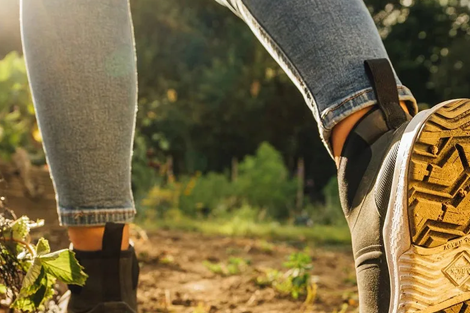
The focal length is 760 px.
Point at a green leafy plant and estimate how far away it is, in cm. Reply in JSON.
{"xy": [24, 261], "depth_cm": 77.8}
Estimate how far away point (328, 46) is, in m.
0.727
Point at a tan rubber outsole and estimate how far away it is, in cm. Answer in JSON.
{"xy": [452, 275], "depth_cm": 64.1}
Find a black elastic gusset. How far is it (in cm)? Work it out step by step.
Location: (352, 169)
Edges: (345, 216), (358, 135)
Apparent size = sqrt((358 - 345)^2 + (216 - 135)^2) = 82 px
Actual size ≈ 7.7 cm
Distance = focal length * actual size / apparent size = 760 * 7.7 / 82 = 71.4 cm
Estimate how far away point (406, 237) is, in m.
0.632
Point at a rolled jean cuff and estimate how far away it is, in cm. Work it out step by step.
Location: (361, 104)
Edges: (320, 115), (411, 94)
Apparent size = sqrt((411 - 320)^2 + (115 - 94)^2) = 93 px
Actual size ≈ 8.9 cm
Distance = focal length * actual size / apparent size = 760 * 8.9 / 93 = 72.7 cm
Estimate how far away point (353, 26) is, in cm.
73.4
